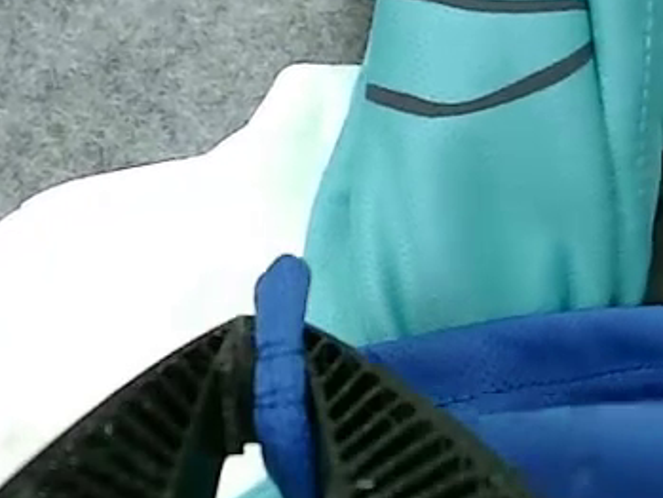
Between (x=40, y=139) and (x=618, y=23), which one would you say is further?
(x=40, y=139)

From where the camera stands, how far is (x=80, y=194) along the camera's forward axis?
190mm

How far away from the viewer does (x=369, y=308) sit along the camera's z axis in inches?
6.29

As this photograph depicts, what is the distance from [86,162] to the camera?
223 mm

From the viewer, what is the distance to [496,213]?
0.158m

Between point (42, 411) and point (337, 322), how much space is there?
6.6cm

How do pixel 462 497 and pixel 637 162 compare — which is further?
pixel 637 162

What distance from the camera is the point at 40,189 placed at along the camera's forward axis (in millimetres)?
224

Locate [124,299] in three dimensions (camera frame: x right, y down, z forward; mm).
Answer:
(-45, 11, 189)

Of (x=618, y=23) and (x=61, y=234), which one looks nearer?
(x=618, y=23)

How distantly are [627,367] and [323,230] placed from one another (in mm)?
61

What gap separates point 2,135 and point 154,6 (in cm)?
5.3

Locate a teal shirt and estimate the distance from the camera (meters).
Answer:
(534, 42), 0.153 meters

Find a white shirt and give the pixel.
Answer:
(118, 286)

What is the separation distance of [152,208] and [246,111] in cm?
4.2

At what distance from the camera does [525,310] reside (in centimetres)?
16.0

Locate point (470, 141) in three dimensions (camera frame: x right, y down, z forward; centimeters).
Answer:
(2.5, -1.9, 15.6)

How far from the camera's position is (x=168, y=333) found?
19.0 cm

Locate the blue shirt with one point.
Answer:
(631, 459)

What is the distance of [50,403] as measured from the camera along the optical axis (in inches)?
7.12
